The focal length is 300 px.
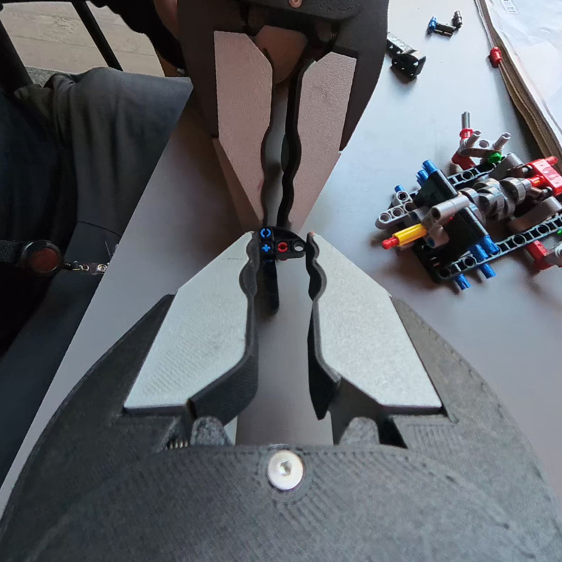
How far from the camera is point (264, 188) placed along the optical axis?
0.191 m

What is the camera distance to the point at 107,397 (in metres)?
0.067

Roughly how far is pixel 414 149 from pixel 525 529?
0.673 feet

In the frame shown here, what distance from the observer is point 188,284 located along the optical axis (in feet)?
0.327

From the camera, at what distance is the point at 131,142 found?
0.338 metres

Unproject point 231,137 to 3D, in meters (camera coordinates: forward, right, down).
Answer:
(0.133, -0.023, -0.067)

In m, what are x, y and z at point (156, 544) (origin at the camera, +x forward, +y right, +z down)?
(0.044, -0.017, 0.037)

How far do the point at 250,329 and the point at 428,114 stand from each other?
0.217 metres

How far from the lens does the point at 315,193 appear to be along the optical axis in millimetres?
151

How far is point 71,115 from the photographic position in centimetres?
33.5

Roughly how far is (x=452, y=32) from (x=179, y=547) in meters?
0.342

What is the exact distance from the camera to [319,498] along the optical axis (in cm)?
4.9

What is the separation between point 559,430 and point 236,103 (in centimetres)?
21.3

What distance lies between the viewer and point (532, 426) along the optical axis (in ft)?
0.475

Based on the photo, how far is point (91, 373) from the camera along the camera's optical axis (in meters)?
0.072

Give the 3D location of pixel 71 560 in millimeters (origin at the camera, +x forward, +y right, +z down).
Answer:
(43, -28, 37)

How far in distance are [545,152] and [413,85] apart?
10.1 cm
